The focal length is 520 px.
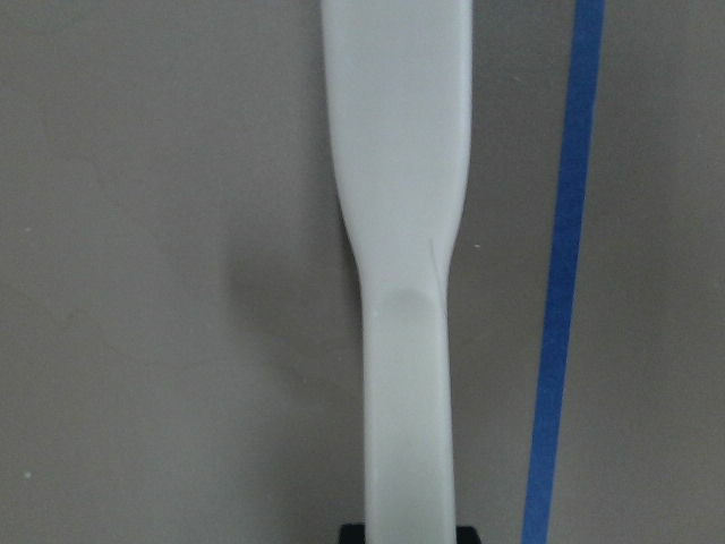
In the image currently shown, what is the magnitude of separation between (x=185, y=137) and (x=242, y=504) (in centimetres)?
14.9

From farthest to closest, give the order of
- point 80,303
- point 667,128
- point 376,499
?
point 80,303 > point 667,128 > point 376,499

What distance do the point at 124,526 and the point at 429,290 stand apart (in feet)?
0.592

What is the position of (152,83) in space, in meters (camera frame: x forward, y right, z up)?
(0.194, -0.079, 0.069)

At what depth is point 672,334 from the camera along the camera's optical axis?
7.72 inches

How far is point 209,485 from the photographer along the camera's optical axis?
8.49 inches

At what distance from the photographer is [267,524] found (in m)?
0.216

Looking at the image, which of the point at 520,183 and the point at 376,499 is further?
the point at 520,183

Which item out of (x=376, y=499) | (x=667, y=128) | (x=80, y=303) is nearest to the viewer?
(x=376, y=499)

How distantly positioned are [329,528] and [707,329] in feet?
0.547

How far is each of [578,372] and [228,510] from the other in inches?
5.96

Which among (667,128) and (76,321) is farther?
(76,321)

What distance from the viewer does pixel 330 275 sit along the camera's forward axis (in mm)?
200

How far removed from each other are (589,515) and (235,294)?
165 millimetres

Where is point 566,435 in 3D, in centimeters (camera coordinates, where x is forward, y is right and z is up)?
(20.4, 7.9, -6.4)

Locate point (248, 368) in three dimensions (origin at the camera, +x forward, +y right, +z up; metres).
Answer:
(0.208, -0.046, -0.039)

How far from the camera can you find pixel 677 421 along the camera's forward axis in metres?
0.200

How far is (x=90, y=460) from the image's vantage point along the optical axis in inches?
8.55

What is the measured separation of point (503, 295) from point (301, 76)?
0.110 m

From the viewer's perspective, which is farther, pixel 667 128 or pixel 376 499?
pixel 667 128

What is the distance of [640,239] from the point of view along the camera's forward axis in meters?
0.192

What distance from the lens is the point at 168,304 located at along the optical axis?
0.206 m

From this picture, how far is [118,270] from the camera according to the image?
0.205 m
